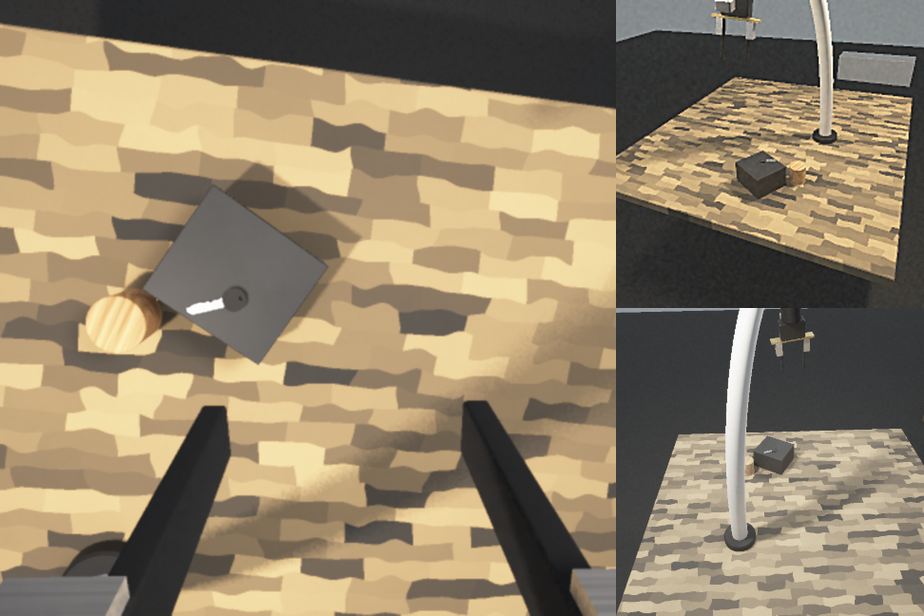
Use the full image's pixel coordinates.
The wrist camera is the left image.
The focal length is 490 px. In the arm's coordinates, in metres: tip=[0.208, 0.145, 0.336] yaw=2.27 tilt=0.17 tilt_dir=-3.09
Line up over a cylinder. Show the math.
Cylinder: pixel (123, 320)
Where the gripper would land: (305, 291)
Error right in the image ≈ -0.152 m
Error up in the image ≈ -0.020 m
Image right, in the arm's axes = (cos(yaw), sin(yaw)) = (cos(2.27), sin(2.27)) = (-0.644, 0.765)
Image up, in the arm's axes = (-sin(yaw), cos(yaw)) = (-0.765, -0.644)
Move = error right × image right + error up × image up = -0.152 × (-0.644, 0.765) + (-0.020) × (-0.765, -0.644) = (0.113, -0.103) m
New position = tip + move = (0.208, 0.145) + (0.113, -0.103) = (0.321, 0.042) m
Length of the move = √(0.113² + (-0.103)²) = 0.153 m
Lined up before the move (within 0.02 m)? 0.153 ≥ 0.02, so no
